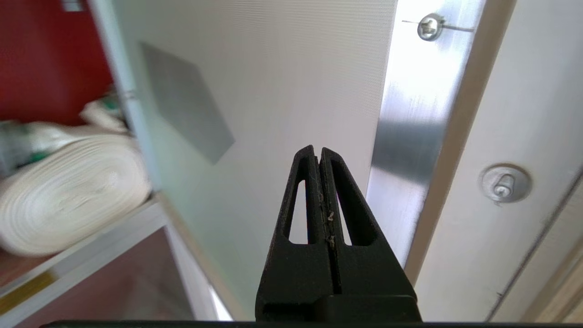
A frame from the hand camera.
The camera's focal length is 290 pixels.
Tell me if pixel (215, 118) is beyond 200 mm from the camera. Return a boolean.
=> true
how far away is pixel (58, 75) from the camera in this shot
=> 592 mm
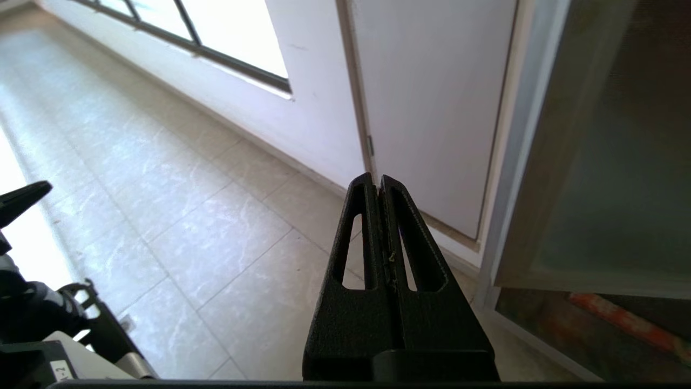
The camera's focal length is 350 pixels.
Tell me if pixel (327, 23) is beyond 2000 mm from the camera. Return a boolean.
=> false
how far away is pixel (92, 223) from the camera in this shot
=> 2120 mm
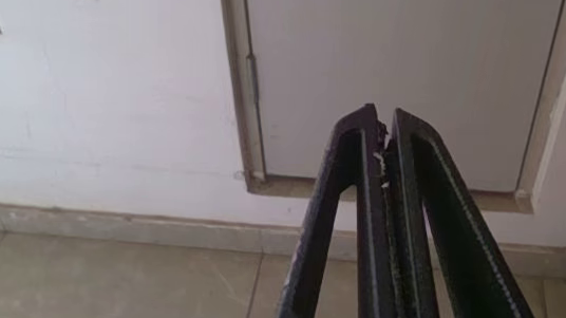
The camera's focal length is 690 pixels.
Tell me if pixel (528, 178) is beyond 2000 mm from the camera. Return a boolean.
=> false
how far away is pixel (1, 312) from the camera in this shot
=> 1455 mm
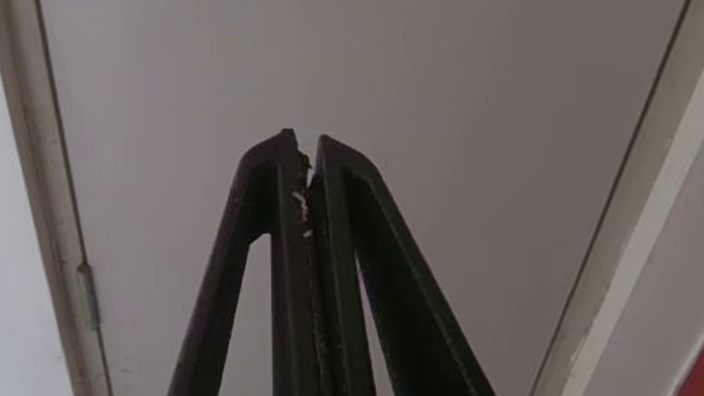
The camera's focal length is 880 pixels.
Tell me if pixel (121, 136) is beyond 1600 mm from the camera. Return a boolean.
=> false
how far away is pixel (33, 63) from the camera in this shot
=> 728 mm
